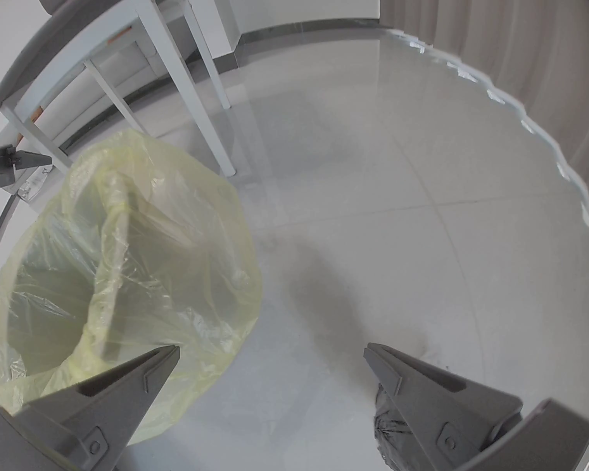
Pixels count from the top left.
Let me know the depth of the surface at (406, 85).
A) 0.585 m
B) 0.417 m
=> A)
please estimate depth for the surface at (366, 128)
A) 0.469 m
B) 0.740 m
=> A)
Is the surface at (347, 128) nearer to the point the photo was taken from than the surface at (252, 418)?
A) No
B) Yes
=> A)
How do the surface at (385, 192) and the surface at (413, 235) compare, which is closer to the camera?
A) the surface at (413, 235)
B) the surface at (385, 192)
=> A)
What is the Euclidean distance between the surface at (252, 418) and the surface at (385, 192)?
A) 0.198 m
B) 0.434 m
=> B)
Work out how far the surface at (347, 128) is from the surface at (406, 85).
A) 0.399 m
B) 0.266 m
=> A)
Distance of the surface at (278, 149) from camera < 0.67 m?
A) Yes
B) No
=> A)
